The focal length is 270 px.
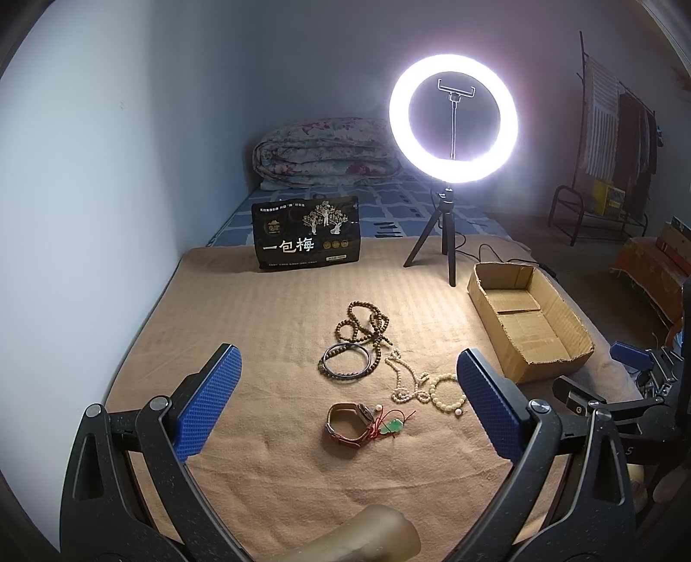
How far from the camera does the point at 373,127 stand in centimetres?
113.3

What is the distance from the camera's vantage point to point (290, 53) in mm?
1149

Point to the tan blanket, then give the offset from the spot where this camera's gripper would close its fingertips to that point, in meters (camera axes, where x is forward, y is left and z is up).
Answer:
(281, 311), offset (0.346, 0.119, -0.037)

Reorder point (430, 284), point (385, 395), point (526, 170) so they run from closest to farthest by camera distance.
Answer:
point (385, 395) < point (430, 284) < point (526, 170)

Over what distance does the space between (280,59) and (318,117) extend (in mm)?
460

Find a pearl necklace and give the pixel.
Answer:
(401, 375)

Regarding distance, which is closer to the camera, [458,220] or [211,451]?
[211,451]

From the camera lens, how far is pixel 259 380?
1.147ft

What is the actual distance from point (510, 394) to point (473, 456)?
0.888ft

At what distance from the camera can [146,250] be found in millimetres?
459

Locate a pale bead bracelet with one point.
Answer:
[447,391]

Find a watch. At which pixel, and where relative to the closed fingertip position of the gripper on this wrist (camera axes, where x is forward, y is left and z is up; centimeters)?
(347, 426), offset (16.4, -0.2, -15.7)

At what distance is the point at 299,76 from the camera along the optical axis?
4.037ft

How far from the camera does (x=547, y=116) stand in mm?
1383

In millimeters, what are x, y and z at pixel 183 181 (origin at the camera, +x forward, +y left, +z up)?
(604, 448, 250)

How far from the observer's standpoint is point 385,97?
132.8 cm

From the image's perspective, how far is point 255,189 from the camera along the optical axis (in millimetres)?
1232

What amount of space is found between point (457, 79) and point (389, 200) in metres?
0.687

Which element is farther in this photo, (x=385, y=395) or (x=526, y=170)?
(x=526, y=170)

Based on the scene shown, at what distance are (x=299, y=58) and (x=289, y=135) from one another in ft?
2.138

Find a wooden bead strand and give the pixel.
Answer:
[363,324]

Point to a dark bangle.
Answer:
[345,363]

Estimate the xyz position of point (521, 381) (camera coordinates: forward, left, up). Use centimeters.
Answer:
(29.7, -25.0, -15.5)
